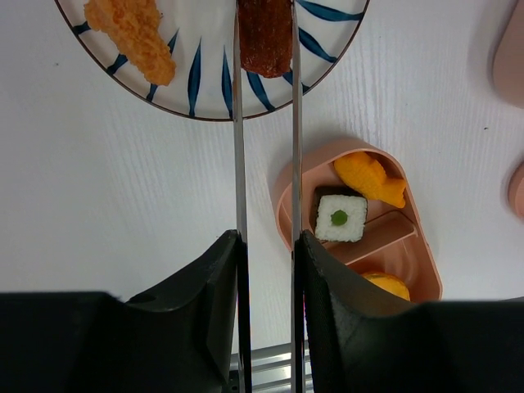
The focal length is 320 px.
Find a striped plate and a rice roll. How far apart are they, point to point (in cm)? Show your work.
Striped plate: at (195, 29), depth: about 21.3 cm
Rice roll: at (341, 214), depth: about 25.9 cm
Offset in the image plane: about 16.7 cm
Depth offset = 25.9 - 21.3 = 4.6 cm
Total distance = sqrt(offset in the image plane^2 + depth offset^2) = sqrt(16.7^2 + 4.6^2) = 17.3 cm
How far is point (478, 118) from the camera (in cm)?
26.5
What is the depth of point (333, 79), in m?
0.242
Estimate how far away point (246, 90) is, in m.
0.230
